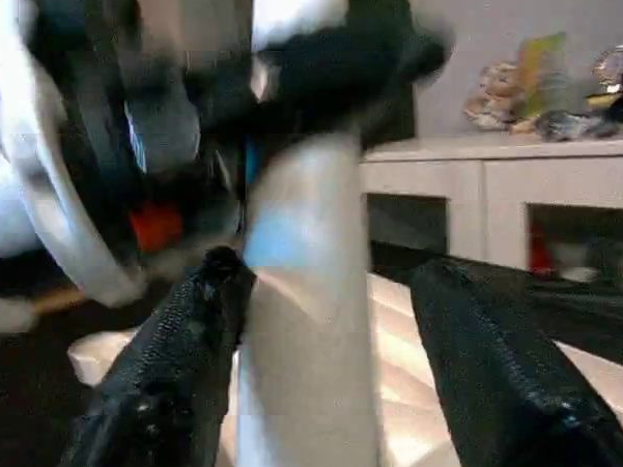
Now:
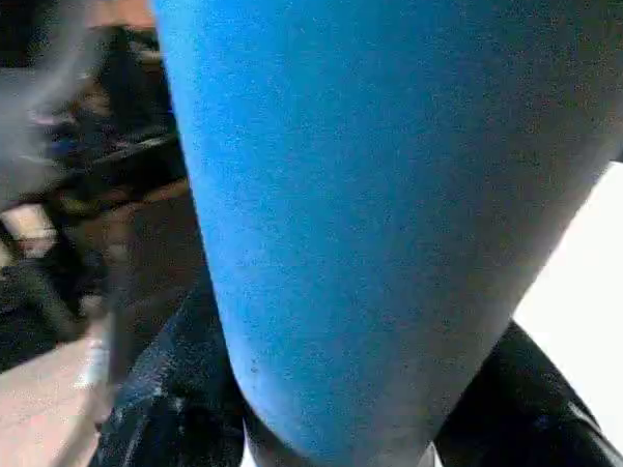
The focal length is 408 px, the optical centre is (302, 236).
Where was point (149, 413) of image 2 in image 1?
on the gripper
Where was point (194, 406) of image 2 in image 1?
on the gripper
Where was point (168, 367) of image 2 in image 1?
on the gripper
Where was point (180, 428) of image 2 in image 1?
on the gripper
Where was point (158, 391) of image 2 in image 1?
on the gripper
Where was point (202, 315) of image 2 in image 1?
on the gripper
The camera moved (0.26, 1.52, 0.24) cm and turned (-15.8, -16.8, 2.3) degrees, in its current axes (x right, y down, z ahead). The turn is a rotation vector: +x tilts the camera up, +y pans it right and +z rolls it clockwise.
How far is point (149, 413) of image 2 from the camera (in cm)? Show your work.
Match in image 1: it moves with the camera, so can't triangulate
Depth by eye ~ 5.9 cm
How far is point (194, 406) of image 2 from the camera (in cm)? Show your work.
Match in image 1: it moves with the camera, so can't triangulate
Depth by eye ~ 6.3 cm
